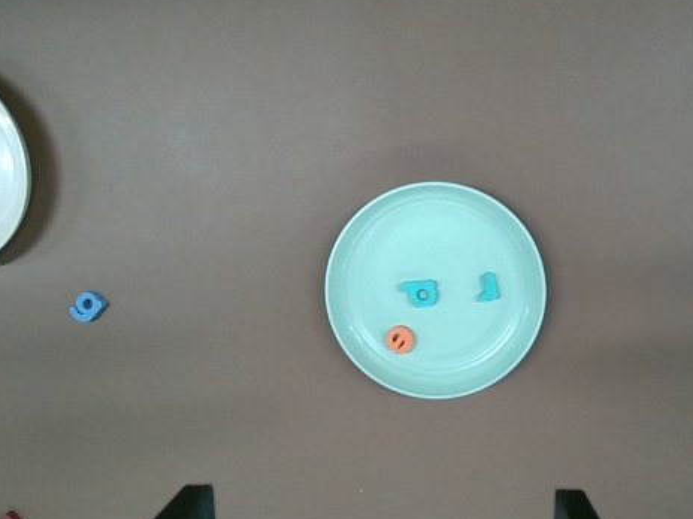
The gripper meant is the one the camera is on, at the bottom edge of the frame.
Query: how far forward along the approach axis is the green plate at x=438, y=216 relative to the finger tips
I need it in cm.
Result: 37.3 cm ahead.
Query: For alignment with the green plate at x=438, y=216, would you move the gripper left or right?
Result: Right, no doubt.
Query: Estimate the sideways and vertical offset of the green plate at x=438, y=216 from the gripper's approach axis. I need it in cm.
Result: Go 2.4 cm to the right and 8.5 cm up.
